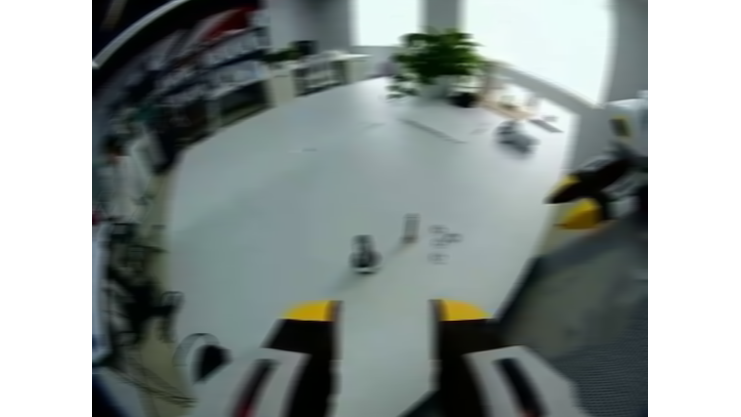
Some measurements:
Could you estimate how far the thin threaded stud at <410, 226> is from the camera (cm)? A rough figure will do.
34 cm
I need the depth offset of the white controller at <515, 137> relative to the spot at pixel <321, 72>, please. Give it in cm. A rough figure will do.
-224 cm
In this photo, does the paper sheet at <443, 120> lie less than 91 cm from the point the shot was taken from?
yes
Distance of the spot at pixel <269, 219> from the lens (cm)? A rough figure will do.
41 cm
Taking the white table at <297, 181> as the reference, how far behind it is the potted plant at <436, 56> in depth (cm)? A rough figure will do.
28 cm
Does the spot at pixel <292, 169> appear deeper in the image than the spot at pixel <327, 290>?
yes
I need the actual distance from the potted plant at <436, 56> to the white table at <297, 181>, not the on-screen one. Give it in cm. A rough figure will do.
82 cm
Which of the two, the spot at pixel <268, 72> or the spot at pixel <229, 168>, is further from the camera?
the spot at pixel <268, 72>
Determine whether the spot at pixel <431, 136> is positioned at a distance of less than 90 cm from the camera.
yes
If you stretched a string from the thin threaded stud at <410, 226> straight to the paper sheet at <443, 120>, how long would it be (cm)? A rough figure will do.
55 cm
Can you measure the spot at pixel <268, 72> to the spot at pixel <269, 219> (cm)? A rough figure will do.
332 cm
